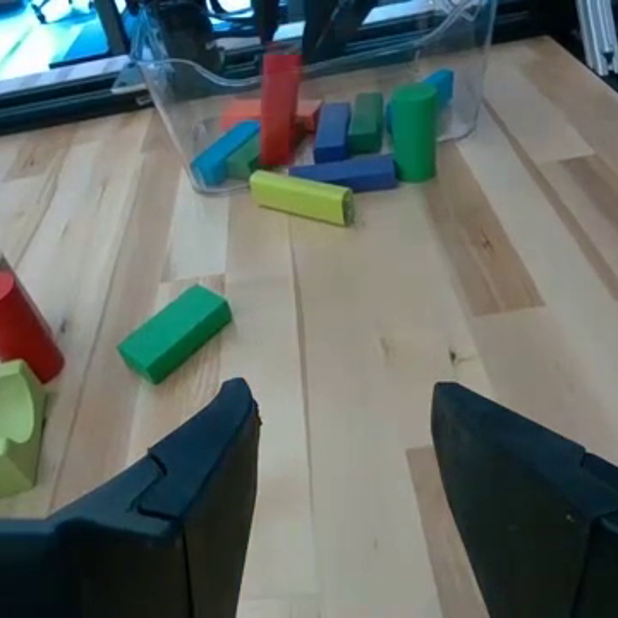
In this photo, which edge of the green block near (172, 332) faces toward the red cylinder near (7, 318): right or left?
left
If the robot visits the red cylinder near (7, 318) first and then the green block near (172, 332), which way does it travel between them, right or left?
right
